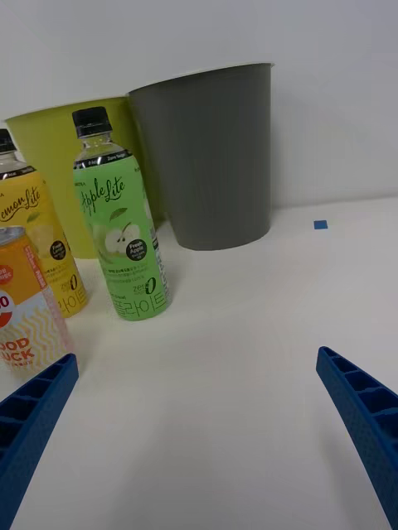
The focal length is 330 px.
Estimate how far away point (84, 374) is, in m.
0.281
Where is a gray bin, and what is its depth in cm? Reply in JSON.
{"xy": [211, 161], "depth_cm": 41.8}
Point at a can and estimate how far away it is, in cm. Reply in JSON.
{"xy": [21, 319], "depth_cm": 23.1}
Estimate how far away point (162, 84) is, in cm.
37.4
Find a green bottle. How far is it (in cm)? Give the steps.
Pixel: (124, 237)
Edges: (90, 115), (141, 319)
Span in pixels = √((141 - 90)² + (319 - 115)²) = 210 px
Physical span ≈ 19.9 cm
Depth = focal length · physical span / span in pixels = 330 · 19.9 / 210 = 31.3 cm
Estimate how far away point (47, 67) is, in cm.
57.3
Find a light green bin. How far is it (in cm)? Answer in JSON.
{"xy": [50, 157], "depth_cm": 45.9}
